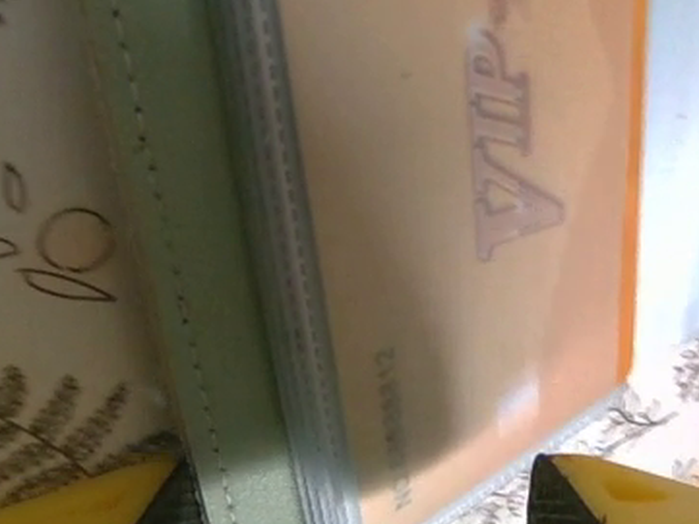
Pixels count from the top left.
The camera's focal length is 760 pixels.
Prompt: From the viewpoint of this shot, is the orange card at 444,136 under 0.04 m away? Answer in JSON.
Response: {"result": false}

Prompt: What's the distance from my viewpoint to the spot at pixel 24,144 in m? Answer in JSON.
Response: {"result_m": 0.072}

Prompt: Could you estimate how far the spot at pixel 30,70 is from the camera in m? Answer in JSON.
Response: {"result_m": 0.070}

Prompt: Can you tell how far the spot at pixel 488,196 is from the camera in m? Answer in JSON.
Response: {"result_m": 0.087}

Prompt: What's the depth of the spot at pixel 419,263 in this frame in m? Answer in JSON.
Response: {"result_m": 0.085}

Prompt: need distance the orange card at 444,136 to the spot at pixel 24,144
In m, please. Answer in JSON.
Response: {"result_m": 0.043}

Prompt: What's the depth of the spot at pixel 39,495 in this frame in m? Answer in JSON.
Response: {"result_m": 0.088}

